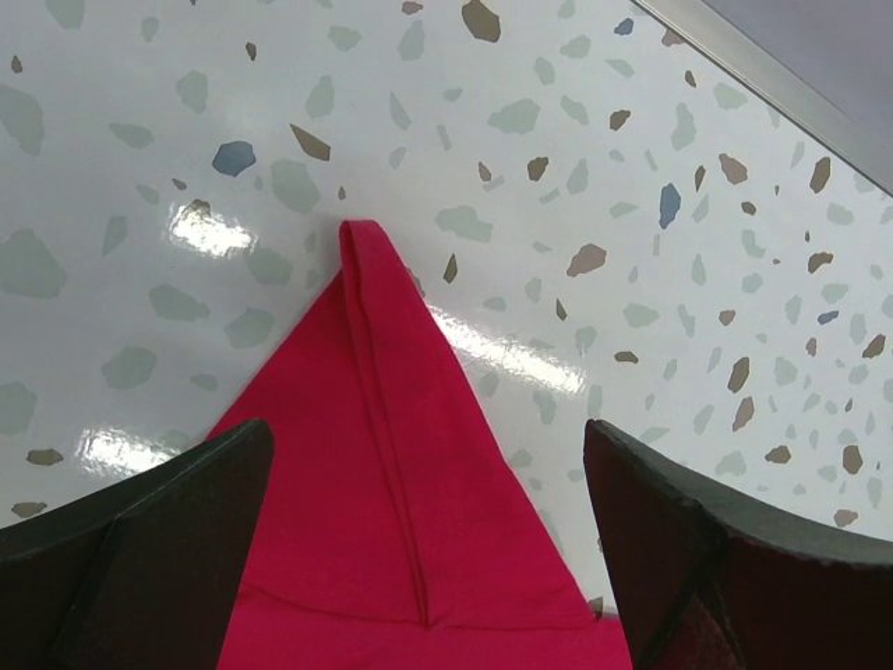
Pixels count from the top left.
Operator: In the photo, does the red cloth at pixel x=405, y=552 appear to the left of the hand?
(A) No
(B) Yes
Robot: (B) Yes
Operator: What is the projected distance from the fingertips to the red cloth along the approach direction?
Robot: 11 millimetres.
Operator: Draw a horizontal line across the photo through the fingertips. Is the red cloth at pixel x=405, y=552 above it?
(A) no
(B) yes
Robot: (A) no
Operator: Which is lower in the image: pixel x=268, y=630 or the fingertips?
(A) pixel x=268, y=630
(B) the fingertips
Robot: (A) pixel x=268, y=630
